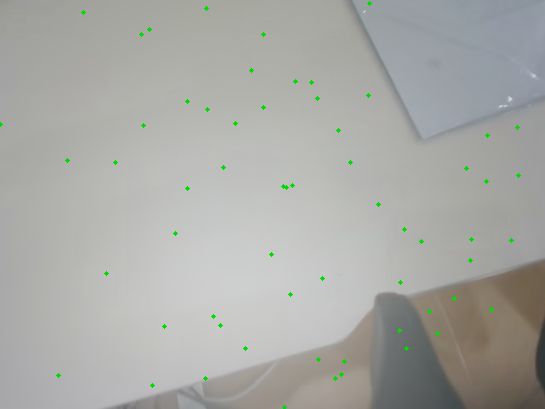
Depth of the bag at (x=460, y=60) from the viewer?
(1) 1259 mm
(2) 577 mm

2

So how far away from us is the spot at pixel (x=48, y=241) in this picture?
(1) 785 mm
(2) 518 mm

2

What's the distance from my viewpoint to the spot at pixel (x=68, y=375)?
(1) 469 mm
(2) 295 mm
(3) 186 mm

1

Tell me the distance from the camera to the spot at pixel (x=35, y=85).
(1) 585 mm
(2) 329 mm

1

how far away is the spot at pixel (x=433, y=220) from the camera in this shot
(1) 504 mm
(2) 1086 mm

1

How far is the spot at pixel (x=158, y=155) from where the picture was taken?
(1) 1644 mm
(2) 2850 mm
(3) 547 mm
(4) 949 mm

3

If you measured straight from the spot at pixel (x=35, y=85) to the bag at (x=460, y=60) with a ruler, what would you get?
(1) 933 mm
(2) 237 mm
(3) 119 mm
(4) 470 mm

4

